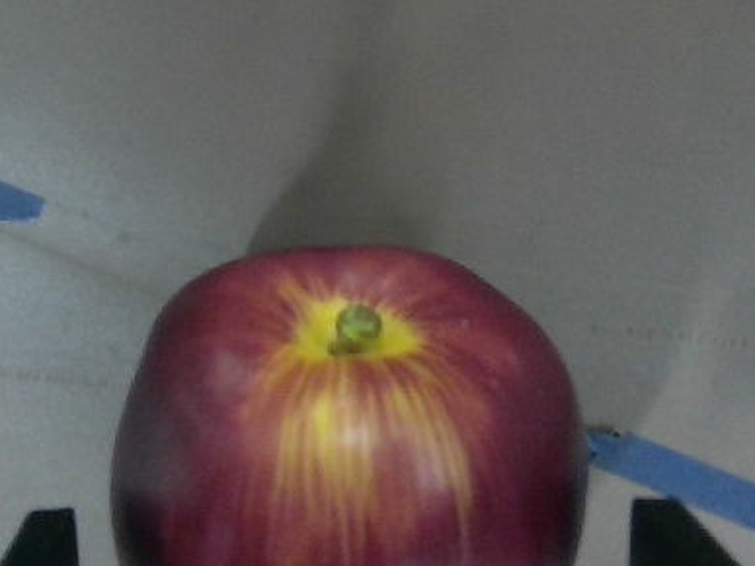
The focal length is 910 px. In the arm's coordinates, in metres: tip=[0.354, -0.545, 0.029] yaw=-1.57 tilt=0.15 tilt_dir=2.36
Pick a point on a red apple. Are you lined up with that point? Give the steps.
Red apple: at (352, 455)
Going straight down, the gripper lands at: (353, 442)
Error right in the picture ≈ 0.002 m
Error up in the picture ≈ 0.034 m
Picture right, in the arm's axes = (cos(yaw), sin(yaw)) = (cos(-1.57), sin(-1.57)) = (0.001, -1.000)
Picture up, in the arm's axes = (-sin(yaw), cos(yaw)) = (1.000, 0.001)
Move = error right × picture right + error up × picture up = 0.002 × (0.001, -1.000) + 0.034 × (1.000, 0.001) = (0.034, -0.002) m
Target = tip + move = (0.354, -0.545) + (0.034, -0.002) = (0.388, -0.547) m
Length of the move = √(0.034² + (-0.002)²) = 0.034 m
Lined up (within 0.02 m)? 0.034 ≥ 0.02, so no
